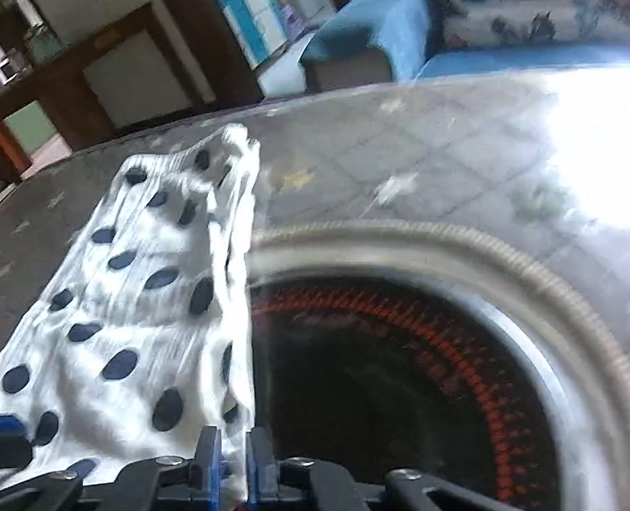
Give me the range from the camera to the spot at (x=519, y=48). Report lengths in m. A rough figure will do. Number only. 1.19
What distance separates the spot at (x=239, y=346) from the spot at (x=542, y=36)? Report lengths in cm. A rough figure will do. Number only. 138
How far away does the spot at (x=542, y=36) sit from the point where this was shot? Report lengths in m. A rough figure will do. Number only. 1.19
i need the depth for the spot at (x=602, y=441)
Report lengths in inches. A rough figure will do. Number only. 5
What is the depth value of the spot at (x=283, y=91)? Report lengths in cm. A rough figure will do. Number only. 258
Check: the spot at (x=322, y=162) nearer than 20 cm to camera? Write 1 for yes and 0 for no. 0
